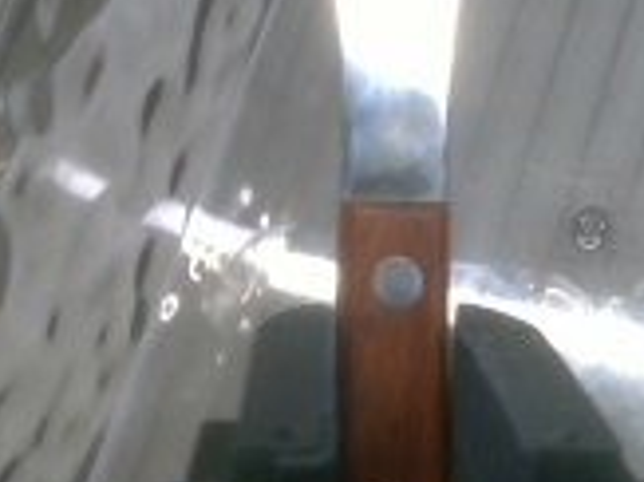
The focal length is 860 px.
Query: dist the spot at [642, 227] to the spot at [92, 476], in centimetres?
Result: 11.6
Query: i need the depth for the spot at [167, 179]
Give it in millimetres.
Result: 179
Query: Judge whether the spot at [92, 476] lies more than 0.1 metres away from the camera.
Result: Yes.
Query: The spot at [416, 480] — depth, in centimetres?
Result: 8.6
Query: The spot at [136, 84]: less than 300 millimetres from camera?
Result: Yes.
